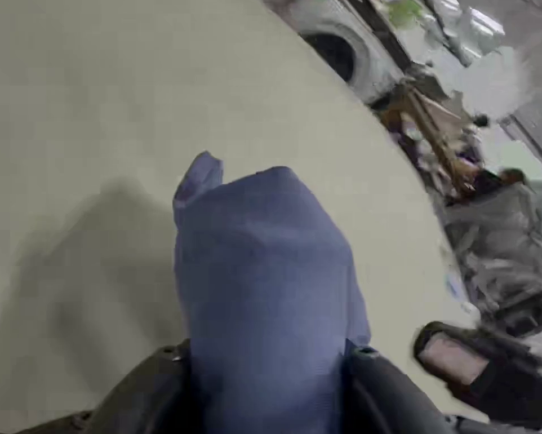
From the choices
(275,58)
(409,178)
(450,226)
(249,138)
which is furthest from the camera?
(450,226)

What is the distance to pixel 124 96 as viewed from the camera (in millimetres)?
212

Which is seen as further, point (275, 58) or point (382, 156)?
point (382, 156)

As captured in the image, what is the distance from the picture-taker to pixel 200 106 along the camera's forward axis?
0.936ft

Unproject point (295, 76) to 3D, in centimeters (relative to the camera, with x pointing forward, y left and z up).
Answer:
(58.5, -4.9, 27.3)

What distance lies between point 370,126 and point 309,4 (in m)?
0.588

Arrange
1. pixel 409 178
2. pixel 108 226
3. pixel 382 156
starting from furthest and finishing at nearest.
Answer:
pixel 409 178
pixel 382 156
pixel 108 226

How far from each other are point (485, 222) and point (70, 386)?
156.5 centimetres

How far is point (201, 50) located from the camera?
0.338 m

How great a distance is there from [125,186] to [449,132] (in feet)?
5.985

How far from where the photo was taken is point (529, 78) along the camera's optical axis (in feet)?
16.211

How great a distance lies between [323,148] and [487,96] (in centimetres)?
708.7

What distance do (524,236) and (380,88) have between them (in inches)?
38.67

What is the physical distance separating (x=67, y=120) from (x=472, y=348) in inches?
11.84

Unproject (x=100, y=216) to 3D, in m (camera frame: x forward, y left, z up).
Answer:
(0.163, 0.095, -0.001)

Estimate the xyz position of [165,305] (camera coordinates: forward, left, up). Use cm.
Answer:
(17.3, 6.0, -5.1)

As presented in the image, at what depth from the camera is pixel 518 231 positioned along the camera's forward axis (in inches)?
46.66

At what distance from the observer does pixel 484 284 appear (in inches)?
71.35

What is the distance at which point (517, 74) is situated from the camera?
4.958 metres

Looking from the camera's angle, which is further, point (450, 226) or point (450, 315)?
point (450, 226)

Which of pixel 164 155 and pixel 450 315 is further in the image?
pixel 450 315

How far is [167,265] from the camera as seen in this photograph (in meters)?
0.185

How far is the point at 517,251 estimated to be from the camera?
1261 millimetres
